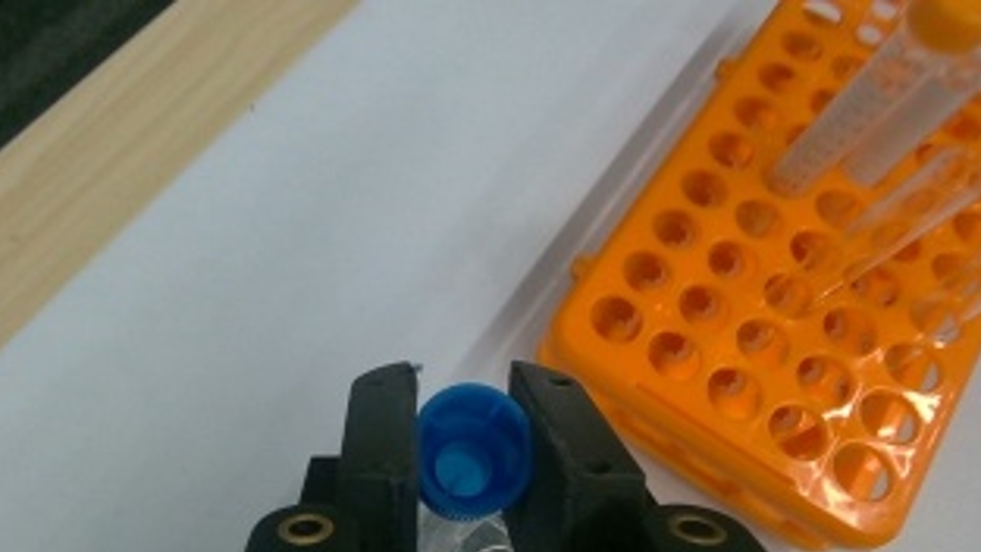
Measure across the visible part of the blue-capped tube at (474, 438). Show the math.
True size ~ 1.8 cm
Opposite edges: (474, 384), (474, 519)
Size in pixels = 519 - 384 = 135 px
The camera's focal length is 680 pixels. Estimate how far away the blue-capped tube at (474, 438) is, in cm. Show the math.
Depth = focal length * true size / size in pixels = 680 * 1.8 / 135 = 9.1 cm
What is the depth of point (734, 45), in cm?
34.0
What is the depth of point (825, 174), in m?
0.25
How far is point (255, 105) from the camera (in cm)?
32.2
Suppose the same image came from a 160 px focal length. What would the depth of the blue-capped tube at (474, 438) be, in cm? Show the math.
Depth = focal length * true size / size in pixels = 160 * 1.8 / 135 = 2.1 cm
